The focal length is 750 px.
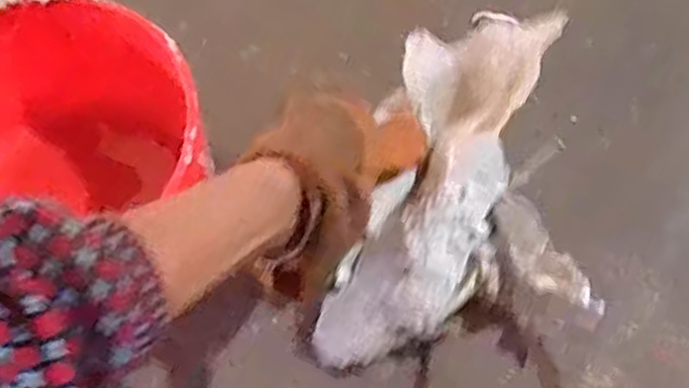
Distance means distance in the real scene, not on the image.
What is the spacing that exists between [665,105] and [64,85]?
40.2cm

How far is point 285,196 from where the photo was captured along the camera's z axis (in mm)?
369

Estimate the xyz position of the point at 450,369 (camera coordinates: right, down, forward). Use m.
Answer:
(0.065, 0.107, 0.451)

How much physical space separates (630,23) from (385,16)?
0.18 meters

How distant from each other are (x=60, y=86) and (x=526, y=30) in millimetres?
299

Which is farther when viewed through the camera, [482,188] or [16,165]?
[16,165]

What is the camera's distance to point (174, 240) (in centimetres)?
33.1

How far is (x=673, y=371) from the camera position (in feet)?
1.46

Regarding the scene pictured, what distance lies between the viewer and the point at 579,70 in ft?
1.68

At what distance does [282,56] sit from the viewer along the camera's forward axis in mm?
555

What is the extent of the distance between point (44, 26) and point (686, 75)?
417mm

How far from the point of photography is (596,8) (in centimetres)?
52.5

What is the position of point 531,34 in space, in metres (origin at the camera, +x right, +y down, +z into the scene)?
(0.108, -0.092, 0.432)

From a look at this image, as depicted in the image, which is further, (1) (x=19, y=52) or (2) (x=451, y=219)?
(1) (x=19, y=52)

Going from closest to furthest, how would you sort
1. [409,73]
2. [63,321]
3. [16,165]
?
[63,321] → [409,73] → [16,165]

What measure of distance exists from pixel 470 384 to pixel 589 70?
0.760ft

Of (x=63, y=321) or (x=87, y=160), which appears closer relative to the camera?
(x=63, y=321)

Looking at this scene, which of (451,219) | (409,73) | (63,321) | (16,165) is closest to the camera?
(63,321)

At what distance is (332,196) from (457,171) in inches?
3.79

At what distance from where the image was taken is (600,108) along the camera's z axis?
507 millimetres

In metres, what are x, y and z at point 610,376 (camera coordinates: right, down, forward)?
(0.164, 0.113, 0.445)

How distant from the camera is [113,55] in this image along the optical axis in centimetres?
50.1

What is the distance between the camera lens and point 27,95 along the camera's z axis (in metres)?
0.51
